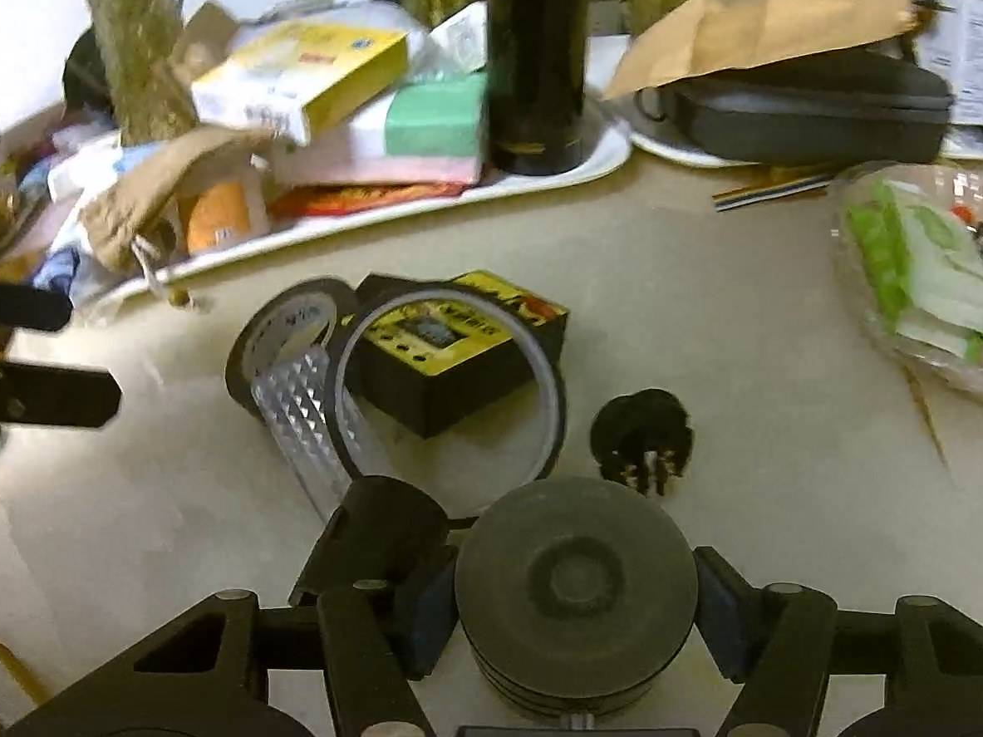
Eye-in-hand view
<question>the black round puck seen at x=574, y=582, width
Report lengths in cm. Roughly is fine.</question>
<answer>5cm</answer>
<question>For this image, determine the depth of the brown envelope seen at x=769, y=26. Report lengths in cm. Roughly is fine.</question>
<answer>32cm</answer>
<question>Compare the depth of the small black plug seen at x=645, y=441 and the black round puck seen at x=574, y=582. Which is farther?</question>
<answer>The small black plug</answer>
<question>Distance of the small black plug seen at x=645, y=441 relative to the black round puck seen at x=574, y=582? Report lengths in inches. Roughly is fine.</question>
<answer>4in</answer>
